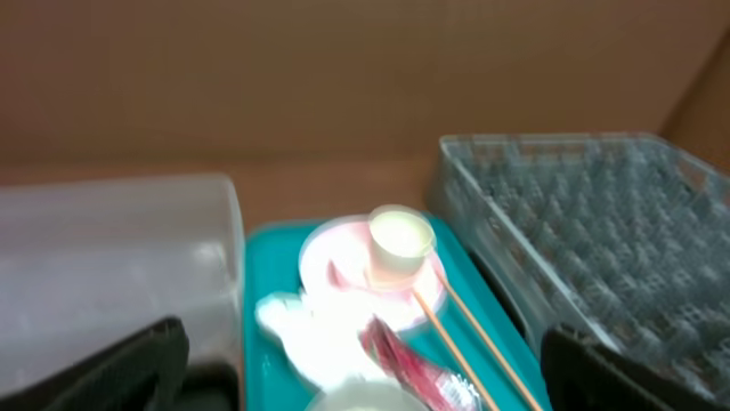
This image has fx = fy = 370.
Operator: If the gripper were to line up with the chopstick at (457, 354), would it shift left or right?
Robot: right
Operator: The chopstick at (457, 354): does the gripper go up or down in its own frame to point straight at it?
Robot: down
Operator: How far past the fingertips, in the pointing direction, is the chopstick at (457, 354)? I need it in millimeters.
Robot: 212 millimeters
